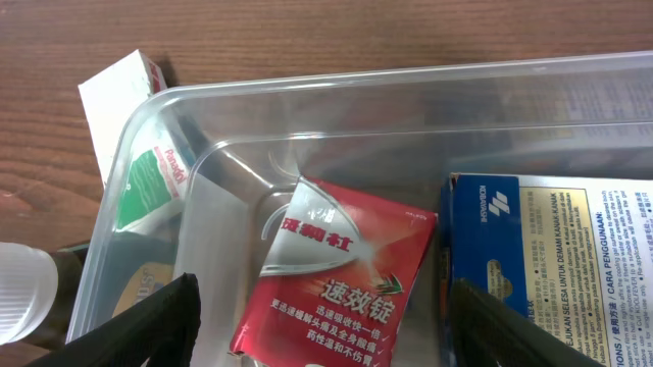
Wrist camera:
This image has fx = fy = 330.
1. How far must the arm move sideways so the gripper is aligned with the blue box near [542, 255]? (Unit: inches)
Roughly 3.7in right for the blue box near [542, 255].
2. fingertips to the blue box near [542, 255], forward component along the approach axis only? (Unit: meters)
0.043m forward.
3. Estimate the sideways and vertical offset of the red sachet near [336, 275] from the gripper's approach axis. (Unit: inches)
Shift 0.2in right and 0.9in down.
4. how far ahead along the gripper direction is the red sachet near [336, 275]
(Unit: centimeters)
Something like 3.8cm.
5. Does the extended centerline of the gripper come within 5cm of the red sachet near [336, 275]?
Yep.
